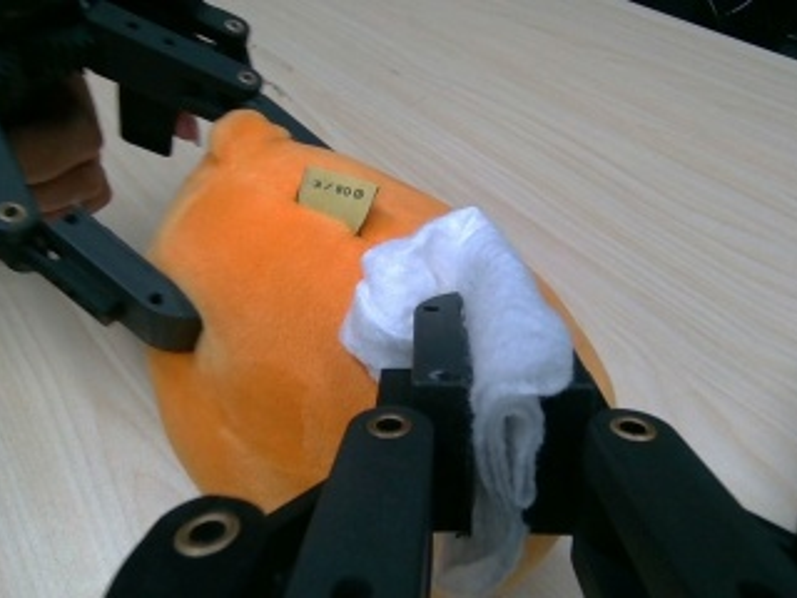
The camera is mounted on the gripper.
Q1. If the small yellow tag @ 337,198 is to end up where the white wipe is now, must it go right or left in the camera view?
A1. Right.

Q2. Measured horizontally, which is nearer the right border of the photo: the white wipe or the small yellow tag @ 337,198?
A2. The white wipe.

